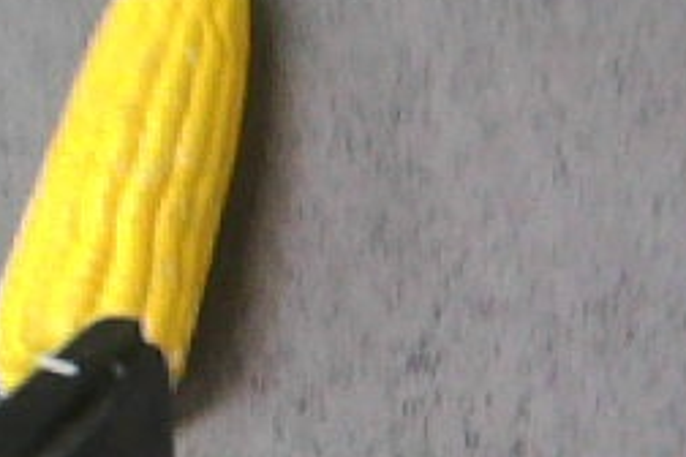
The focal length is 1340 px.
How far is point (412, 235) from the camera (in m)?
0.371
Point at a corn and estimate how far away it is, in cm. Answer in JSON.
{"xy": [118, 229], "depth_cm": 32.8}
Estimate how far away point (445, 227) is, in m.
0.370
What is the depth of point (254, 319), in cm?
36.0
